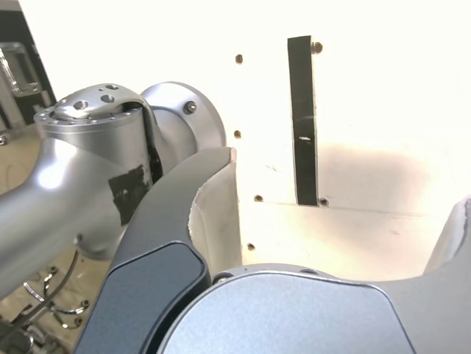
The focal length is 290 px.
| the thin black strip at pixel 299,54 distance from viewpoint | 224mm. |
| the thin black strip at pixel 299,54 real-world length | 148mm. |
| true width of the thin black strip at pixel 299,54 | 17mm. |
